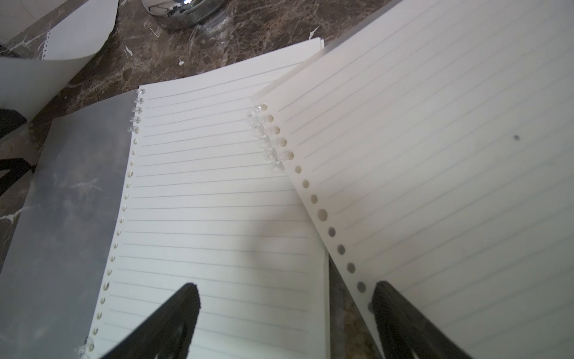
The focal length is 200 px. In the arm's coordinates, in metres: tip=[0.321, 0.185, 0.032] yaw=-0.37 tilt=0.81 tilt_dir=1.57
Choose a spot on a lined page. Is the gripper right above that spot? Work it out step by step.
Lined page: pixel (425, 122)
Spot straight below the gripper: (300, 284)
Gap right in the image: about 0.075 m
Gap up in the image: about 0.081 m
Image right, in the arm's axes = (cos(yaw), sin(yaw)) = (cos(-0.37), sin(-0.37)) = (0.932, -0.362)
Image up, in the arm's axes = (-sin(yaw), cos(yaw)) = (0.362, 0.932)
Move = gap right * image right + gap up * image up = 0.075 * (0.932, -0.362) + 0.081 * (0.362, 0.932) = (0.099, 0.048) m
Target = tip + move = (0.321, 0.185) + (0.099, 0.048) = (0.420, 0.233) m
Length of the move = sqrt(0.099^2 + 0.048^2) = 0.110 m
Lined up (within 0.02 m)? 0.110 >= 0.02, so no
